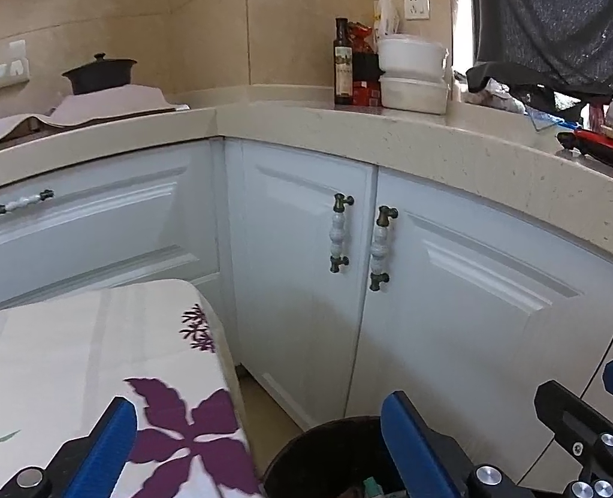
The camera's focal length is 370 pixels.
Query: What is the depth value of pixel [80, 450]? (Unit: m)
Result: approximately 0.069 meters
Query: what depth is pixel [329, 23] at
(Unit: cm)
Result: approximately 87.7 centimeters
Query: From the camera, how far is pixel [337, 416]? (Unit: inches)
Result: approximately 26.6 inches
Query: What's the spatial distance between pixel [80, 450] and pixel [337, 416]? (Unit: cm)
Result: approximately 67.8 centimeters
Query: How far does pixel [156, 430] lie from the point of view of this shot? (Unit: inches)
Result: approximately 8.2 inches
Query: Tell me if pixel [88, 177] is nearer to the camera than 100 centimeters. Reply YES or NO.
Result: YES
